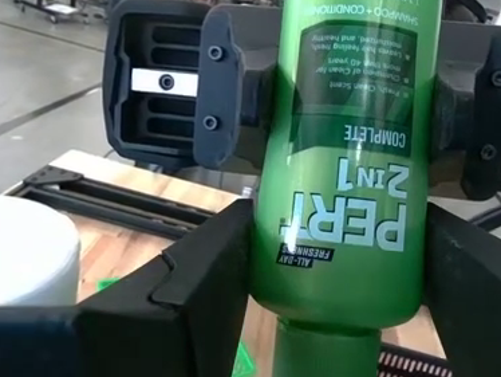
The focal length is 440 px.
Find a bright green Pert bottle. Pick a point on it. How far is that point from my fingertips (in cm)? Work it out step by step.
Where the fingertips would meet: at (333, 229), depth: about 11.0 cm
Bright green Pert bottle: at (342, 196), depth: about 9.0 cm
Forward = object depth - fingertip depth = 9.0 - 11.0 = -2.0 cm
Right of the fingertips: about 0.0 cm
Down from the fingertips: about -1.0 cm
Total distance = sqrt(forward^2 + right^2 + down^2) = sqrt((-2.0)^2 + 0.0^2 + (-1.0)^2) = 2.2 cm
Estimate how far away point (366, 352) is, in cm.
9.1
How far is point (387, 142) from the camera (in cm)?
9.3
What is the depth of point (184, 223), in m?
0.674
